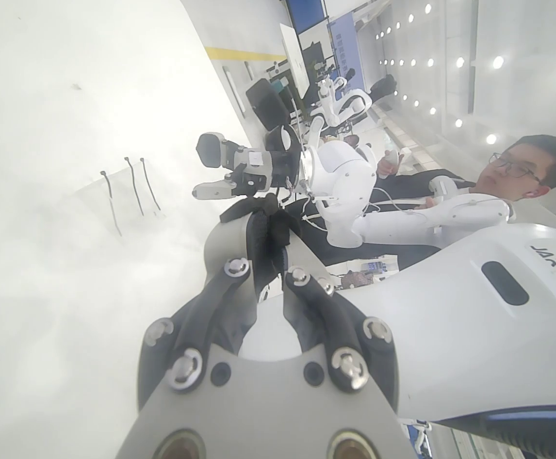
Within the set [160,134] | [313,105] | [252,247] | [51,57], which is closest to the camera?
[252,247]

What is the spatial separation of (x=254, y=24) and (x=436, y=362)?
4.406 meters

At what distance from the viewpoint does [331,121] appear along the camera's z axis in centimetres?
225.7

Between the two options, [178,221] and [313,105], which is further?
[313,105]

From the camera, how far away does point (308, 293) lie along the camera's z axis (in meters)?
0.086

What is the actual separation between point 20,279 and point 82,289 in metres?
0.057

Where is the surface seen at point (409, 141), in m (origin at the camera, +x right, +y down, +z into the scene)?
(3.225, -2.189, 5.301)

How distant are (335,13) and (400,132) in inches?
121.99

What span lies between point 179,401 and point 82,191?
0.343m

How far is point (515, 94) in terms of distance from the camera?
3535mm

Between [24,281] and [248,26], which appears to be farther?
[248,26]

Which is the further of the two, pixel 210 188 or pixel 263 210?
pixel 210 188

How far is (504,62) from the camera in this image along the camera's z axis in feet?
11.566

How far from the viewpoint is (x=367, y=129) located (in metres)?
5.129

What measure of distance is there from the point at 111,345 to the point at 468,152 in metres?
6.182

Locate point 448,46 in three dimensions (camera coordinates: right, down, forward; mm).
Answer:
(3429, -3701, 4270)

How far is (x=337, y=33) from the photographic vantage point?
15.789 ft

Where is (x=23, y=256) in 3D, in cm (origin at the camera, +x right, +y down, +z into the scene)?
(-27.1, 2.8, 22.4)

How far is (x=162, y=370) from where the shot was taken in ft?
0.213

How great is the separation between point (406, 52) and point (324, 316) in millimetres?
7440

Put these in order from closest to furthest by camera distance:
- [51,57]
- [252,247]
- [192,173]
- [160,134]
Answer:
[252,247], [51,57], [160,134], [192,173]

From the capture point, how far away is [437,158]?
480.1cm

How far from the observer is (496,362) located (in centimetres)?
26.8
